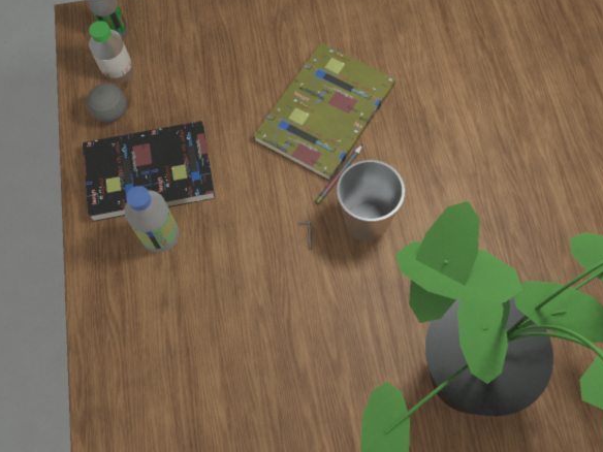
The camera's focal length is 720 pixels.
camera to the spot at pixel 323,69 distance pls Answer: The spot at pixel 323,69 has a depth from the camera of 1144mm.
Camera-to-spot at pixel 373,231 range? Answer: Looking through the camera, the spot at pixel 373,231 is about 996mm away.
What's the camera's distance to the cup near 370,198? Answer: The depth at the cup near 370,198 is 1056mm.
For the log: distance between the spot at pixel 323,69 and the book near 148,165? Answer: The spot at pixel 323,69 and the book near 148,165 are 315mm apart.
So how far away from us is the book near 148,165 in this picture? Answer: The camera sees the book near 148,165 at a depth of 1086mm.
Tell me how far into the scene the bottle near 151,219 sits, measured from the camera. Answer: The distance from the camera to the bottle near 151,219 comes out to 963mm.
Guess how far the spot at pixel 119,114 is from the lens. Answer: From the viewpoint of this photo, the spot at pixel 119,114 is 1110mm away.
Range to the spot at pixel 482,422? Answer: The spot at pixel 482,422 sits 943mm from the camera.
